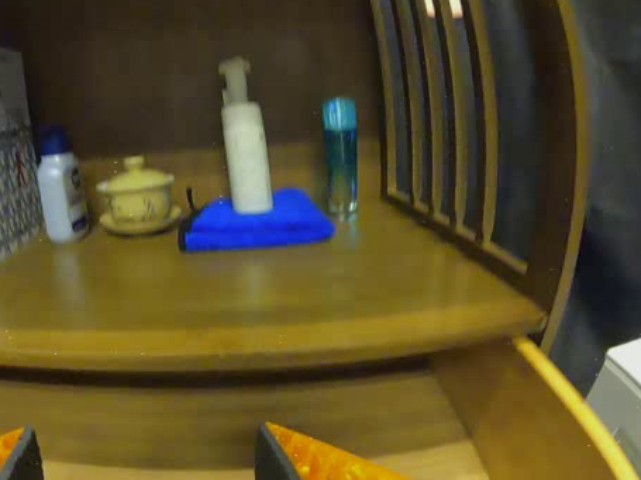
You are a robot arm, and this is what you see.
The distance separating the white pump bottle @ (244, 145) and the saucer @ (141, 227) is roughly 14 centimetres.
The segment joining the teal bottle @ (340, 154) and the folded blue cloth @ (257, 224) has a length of 13 centimetres.
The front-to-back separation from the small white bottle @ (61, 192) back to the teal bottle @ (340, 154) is 9 centimetres.
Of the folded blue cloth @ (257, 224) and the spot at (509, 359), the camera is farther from the folded blue cloth @ (257, 224).
